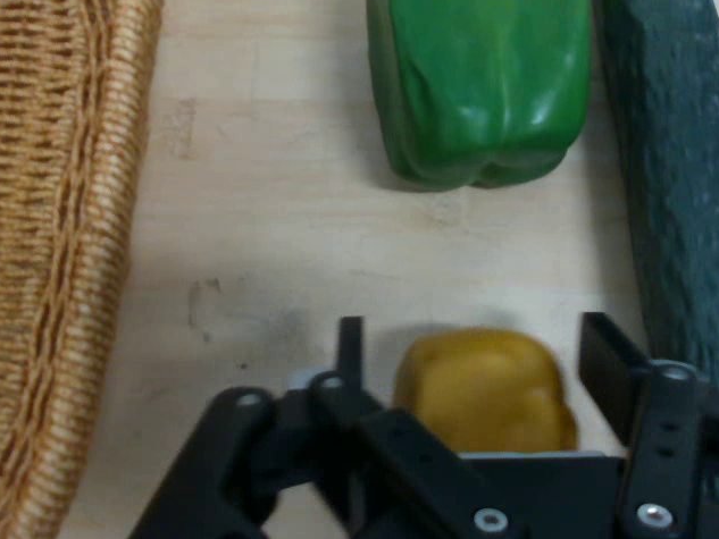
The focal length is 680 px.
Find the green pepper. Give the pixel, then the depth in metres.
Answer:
(485, 89), 0.203 metres

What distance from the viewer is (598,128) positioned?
0.260m

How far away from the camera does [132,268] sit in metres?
0.243

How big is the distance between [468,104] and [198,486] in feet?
0.452

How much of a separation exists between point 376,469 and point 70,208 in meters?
0.163

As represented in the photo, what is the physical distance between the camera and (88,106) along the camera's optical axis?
24.2cm

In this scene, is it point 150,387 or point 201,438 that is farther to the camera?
point 150,387

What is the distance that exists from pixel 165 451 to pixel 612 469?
0.512 ft

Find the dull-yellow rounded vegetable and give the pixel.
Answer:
(487, 388)

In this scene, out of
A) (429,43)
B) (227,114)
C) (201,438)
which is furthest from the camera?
(227,114)

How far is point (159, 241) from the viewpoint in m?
0.246

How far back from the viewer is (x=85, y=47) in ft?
0.813

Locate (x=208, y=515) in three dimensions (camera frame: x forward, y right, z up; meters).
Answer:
(0.102, -0.022, -0.036)

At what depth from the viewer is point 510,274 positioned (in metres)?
0.245

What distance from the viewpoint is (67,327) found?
219 millimetres

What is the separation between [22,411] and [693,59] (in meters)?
0.247

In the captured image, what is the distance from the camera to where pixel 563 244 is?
248 mm

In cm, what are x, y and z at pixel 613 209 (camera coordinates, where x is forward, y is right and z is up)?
(25.2, 9.3, 2.2)

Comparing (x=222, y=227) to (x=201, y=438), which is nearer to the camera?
(x=201, y=438)
